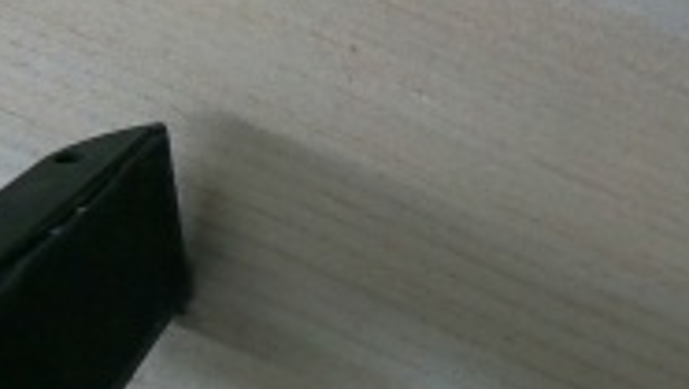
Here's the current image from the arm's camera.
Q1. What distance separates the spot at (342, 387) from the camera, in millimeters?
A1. 101

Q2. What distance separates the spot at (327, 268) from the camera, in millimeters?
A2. 100

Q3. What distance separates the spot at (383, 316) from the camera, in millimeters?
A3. 99

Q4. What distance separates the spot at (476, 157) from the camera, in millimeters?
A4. 95

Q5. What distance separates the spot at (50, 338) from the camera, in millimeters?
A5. 70

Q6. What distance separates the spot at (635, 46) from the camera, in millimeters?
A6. 90

